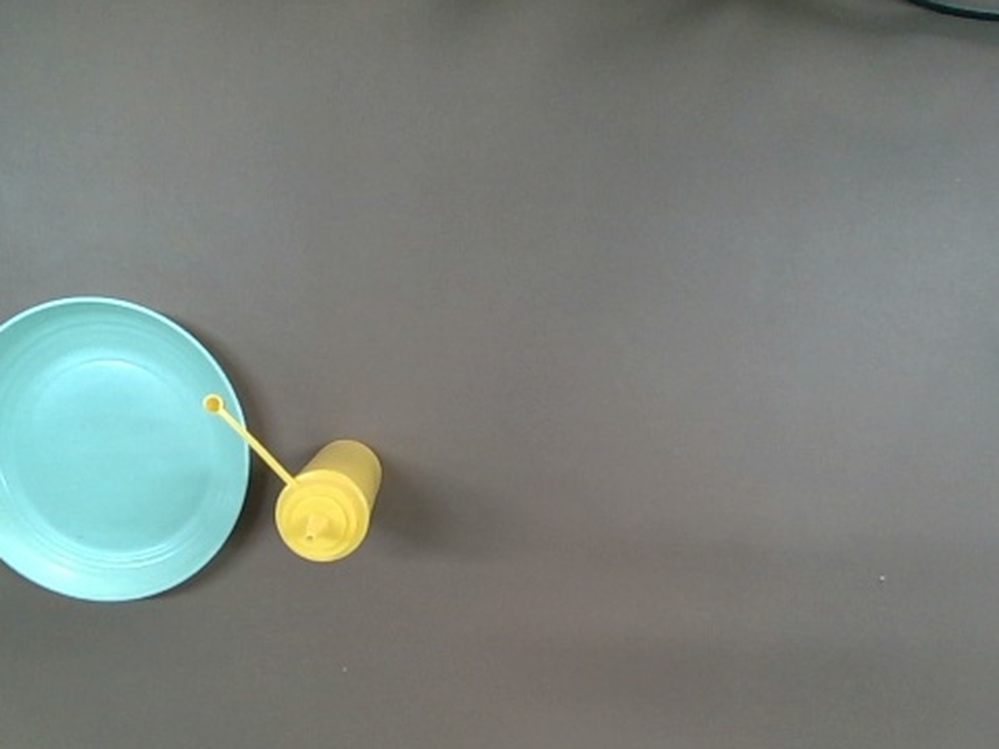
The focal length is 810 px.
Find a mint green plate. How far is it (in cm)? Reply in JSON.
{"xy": [94, 470], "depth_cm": 54.4}
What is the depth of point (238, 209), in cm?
52.0
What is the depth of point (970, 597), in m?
0.557
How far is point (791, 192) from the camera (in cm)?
51.4
